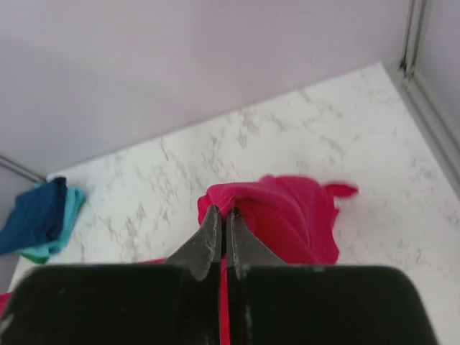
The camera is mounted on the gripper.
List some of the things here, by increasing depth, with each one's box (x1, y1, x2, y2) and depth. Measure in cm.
- dark blue folded cloth: [0, 177, 67, 254], 76.2 cm
- green folded cloth: [21, 253, 50, 264], 78.0 cm
- teal folded cloth: [20, 188, 86, 262], 81.0 cm

